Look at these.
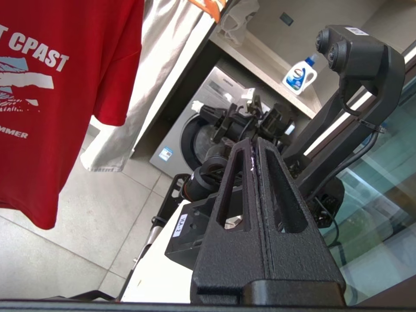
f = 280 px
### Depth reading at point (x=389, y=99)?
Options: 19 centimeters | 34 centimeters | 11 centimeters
19 centimeters

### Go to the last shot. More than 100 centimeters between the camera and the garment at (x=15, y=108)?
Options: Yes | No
No

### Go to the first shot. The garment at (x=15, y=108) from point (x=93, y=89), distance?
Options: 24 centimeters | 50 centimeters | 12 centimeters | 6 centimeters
12 centimeters

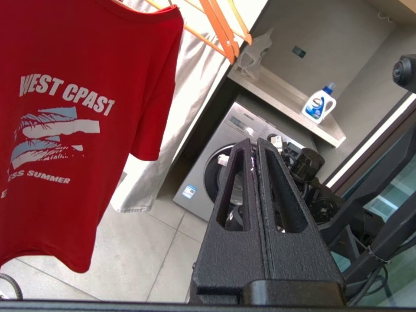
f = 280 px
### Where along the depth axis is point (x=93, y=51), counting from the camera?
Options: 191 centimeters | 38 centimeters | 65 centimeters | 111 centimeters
38 centimeters

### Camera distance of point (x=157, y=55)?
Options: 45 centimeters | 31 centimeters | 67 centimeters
45 centimeters

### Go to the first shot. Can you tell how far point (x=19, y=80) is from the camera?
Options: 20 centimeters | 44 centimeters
44 centimeters

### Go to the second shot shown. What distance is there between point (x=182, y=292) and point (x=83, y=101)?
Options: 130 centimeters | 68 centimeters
130 centimeters

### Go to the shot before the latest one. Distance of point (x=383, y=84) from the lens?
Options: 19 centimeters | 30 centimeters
19 centimeters

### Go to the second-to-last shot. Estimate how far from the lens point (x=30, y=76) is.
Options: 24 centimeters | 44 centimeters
44 centimeters

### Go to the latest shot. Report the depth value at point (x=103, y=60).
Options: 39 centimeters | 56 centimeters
39 centimeters

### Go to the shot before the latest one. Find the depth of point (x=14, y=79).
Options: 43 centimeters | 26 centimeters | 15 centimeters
43 centimeters

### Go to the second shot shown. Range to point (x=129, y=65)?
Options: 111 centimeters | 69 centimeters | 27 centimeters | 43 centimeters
43 centimeters

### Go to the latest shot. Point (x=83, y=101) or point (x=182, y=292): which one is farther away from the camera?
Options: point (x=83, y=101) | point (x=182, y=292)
point (x=182, y=292)

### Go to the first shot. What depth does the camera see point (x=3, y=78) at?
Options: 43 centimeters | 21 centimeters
43 centimeters

